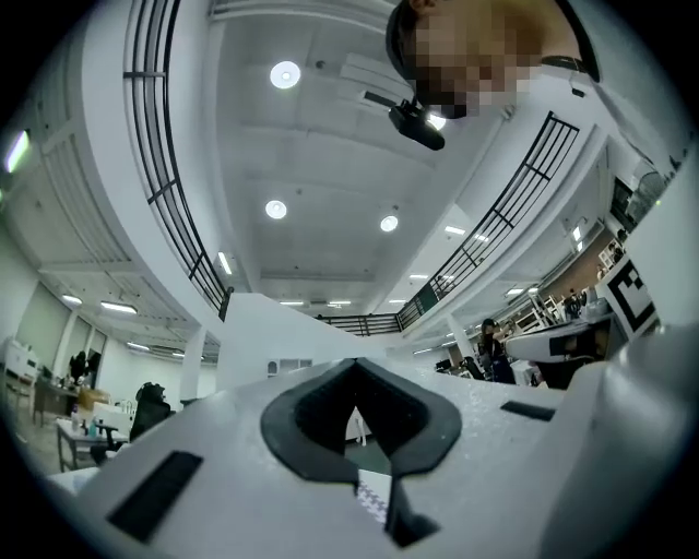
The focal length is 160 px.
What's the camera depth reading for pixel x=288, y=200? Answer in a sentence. Pixel x=288, y=200 lies at roughly 4.73 m from the camera.
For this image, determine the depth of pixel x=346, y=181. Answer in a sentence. From where the picture was taken, pixel x=346, y=181 is about 4.68 m away.
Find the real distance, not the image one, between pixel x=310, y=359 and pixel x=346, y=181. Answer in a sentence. The distance separating pixel x=310, y=359 and pixel x=346, y=181 is roughly 5.56 m.
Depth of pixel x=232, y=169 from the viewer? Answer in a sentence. The distance between the lens and pixel x=232, y=169 is 3.54 m.
